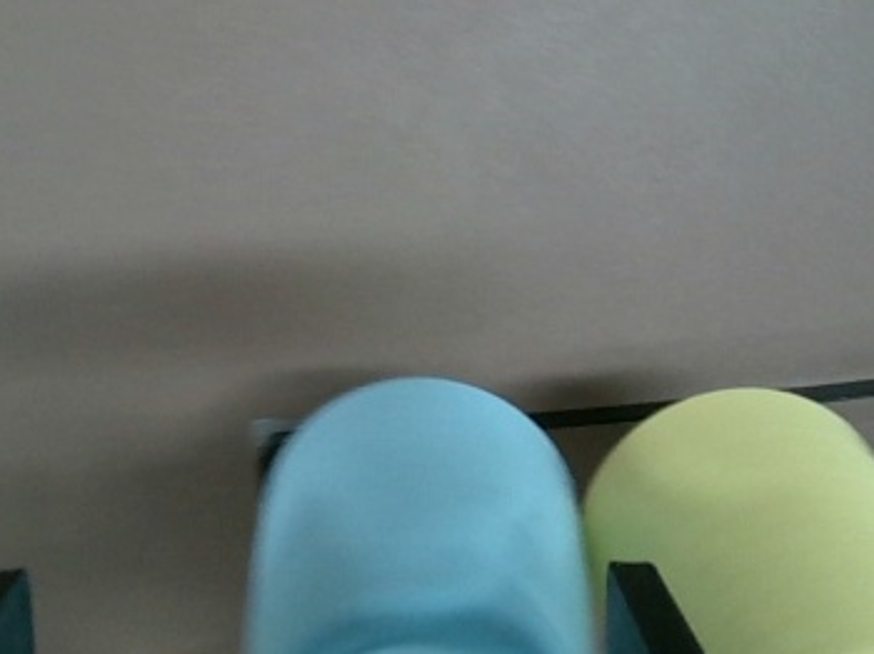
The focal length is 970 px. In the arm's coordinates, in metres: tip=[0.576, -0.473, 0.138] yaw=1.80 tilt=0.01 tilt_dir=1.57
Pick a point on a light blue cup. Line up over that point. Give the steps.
Light blue cup: pixel (415, 592)
Where the gripper would land: (326, 558)
Error right in the image ≈ 0.015 m
Error up in the image ≈ -0.002 m
Image right, in the arm's axes = (cos(yaw), sin(yaw)) = (cos(1.80), sin(1.80)) = (-0.227, 0.974)
Image up, in the arm's axes = (-sin(yaw), cos(yaw)) = (-0.974, -0.227)
Move = error right × image right + error up × image up = 0.015 × (-0.227, 0.974) + (-0.002) × (-0.974, -0.227) = (-0.001, 0.015) m
Goal = tip + move = (0.576, -0.473) + (-0.001, 0.015) = (0.575, -0.458) m
Length of the move = √((-0.001)² + 0.015²) = 0.015 m
Already lined up (within 0.02 m)? 0.015 < 0.02, so yes
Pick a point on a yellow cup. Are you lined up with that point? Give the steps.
Yellow cup: pixel (815, 567)
Where the gripper would land: (326, 558)
Error right in the image ≈ 0.088 m
Error up in the image ≈ -0.004 m
Image right, in the arm's axes = (cos(yaw), sin(yaw)) = (cos(1.80), sin(1.80)) = (-0.227, 0.974)
Image up, in the arm's axes = (-sin(yaw), cos(yaw)) = (-0.974, -0.227)
Move = error right × image right + error up × image up = 0.088 × (-0.227, 0.974) + (-0.004) × (-0.974, -0.227) = (-0.016, 0.087) m
Goal = tip + move = (0.576, -0.473) + (-0.016, 0.087) = (0.560, -0.386) m
Length of the move = √((-0.016)² + 0.087²) = 0.088 m
Lined up (within 0.02 m)? 0.088 ≥ 0.02, so no
